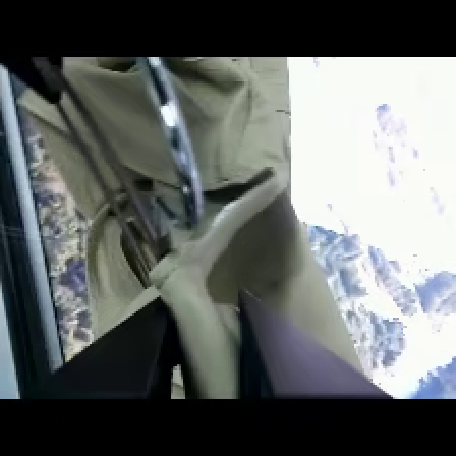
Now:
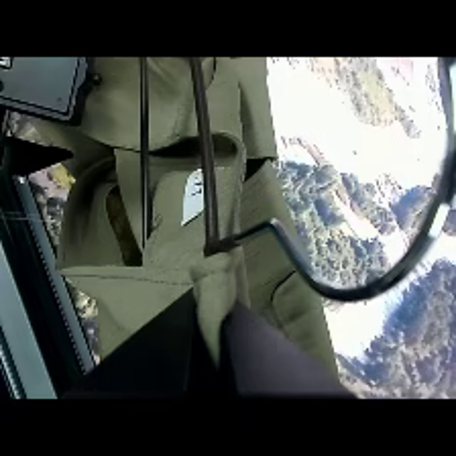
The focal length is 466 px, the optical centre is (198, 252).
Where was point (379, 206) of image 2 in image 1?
[404, 285]
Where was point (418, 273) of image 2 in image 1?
[436, 367]
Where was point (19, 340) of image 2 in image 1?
out of view
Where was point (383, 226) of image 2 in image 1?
[406, 307]
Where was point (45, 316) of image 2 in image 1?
[29, 343]
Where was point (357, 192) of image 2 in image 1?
[382, 267]
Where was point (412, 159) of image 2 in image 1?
[445, 241]
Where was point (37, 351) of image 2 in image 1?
[14, 378]
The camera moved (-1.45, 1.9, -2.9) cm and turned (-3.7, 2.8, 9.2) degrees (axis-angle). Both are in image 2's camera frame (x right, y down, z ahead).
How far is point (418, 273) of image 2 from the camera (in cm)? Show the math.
Match in image 1: (436, 367)
Lens distortion: small
With the camera's turn undone = (436, 367) rotated by (3.7, -2.8, -9.2) degrees = (418, 297)
Shift in y = 297 - 273 = 24 px
Pixels from centre = 297 - 252 = 45 px
Depth = (focal length * move down - pixels from centre * move ahead) / shift = (466 * 1.9 - 45 * (-2.9)) / 24 = (885.4 - (-130.5)) / 24 = 1015.9 / 24 = 42.3 cm
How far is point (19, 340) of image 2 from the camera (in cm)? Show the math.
Match in image 1: out of view, so can't triangulate
Estimated depth ~ 46.2 cm
